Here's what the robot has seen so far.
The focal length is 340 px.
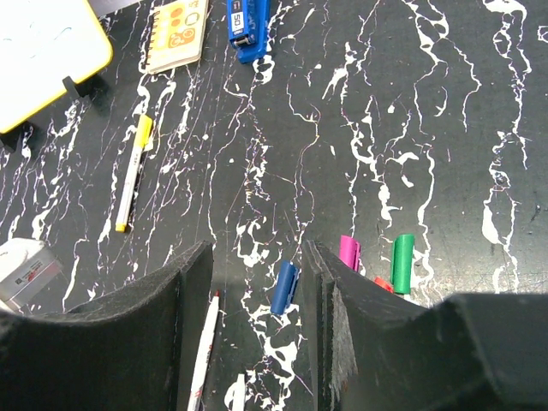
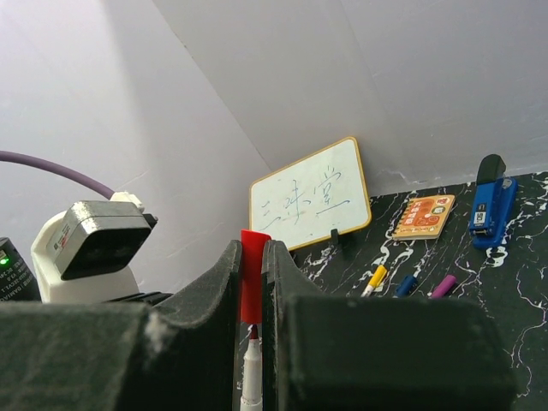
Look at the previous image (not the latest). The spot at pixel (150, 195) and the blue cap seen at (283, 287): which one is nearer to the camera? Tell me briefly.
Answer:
The nearer one is the blue cap seen at (283, 287).
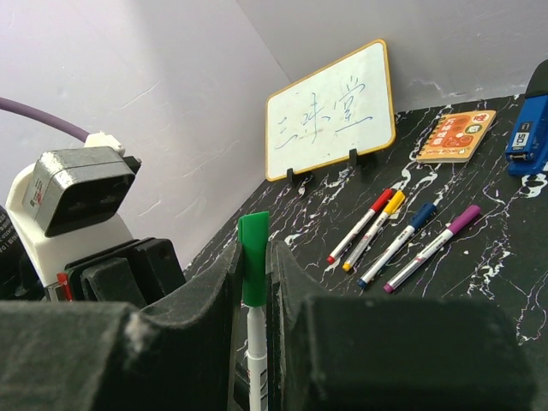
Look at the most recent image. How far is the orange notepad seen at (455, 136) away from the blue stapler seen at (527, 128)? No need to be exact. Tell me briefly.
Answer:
I'd say 116 mm.
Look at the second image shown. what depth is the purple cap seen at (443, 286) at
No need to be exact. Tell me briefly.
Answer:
I'd say 421 mm.
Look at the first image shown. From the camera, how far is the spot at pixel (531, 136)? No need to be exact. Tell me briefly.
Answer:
236 mm, roughly.
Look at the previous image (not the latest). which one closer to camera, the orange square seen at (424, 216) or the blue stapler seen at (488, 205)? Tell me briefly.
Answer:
The blue stapler is nearer.
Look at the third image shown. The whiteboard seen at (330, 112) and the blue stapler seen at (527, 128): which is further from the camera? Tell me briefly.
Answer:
The whiteboard is the more distant one.
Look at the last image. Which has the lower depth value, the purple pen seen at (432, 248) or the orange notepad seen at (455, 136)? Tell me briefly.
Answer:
The closer one is the purple pen.
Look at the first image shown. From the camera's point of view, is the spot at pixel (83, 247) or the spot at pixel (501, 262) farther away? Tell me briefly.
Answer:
The spot at pixel (83, 247) is further away.
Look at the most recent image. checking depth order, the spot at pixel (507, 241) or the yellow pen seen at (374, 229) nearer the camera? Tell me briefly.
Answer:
The spot at pixel (507, 241) is closer to the camera.
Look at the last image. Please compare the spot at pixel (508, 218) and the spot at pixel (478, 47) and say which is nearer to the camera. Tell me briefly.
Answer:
That's the spot at pixel (508, 218).
